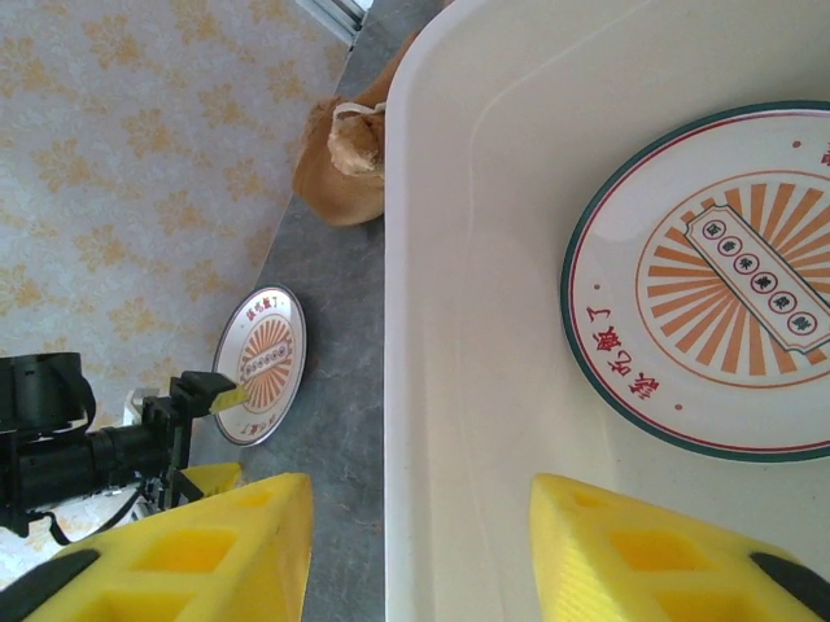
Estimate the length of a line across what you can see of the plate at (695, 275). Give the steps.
Real span ~ 17.3 cm
Edge pixels: (695, 122), (695, 450)
Apparent span = 450 - 122 = 328 px
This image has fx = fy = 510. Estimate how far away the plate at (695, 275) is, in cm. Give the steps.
Distance from the camera = focal length * real span / apparent span = 510 * 17.3 / 328 = 26.9 cm
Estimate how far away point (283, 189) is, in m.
0.70
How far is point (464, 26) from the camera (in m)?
0.23
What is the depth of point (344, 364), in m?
0.49
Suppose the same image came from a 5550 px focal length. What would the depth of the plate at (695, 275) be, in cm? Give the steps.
Distance from the camera = focal length * real span / apparent span = 5550 * 17.3 / 328 = 292.7 cm
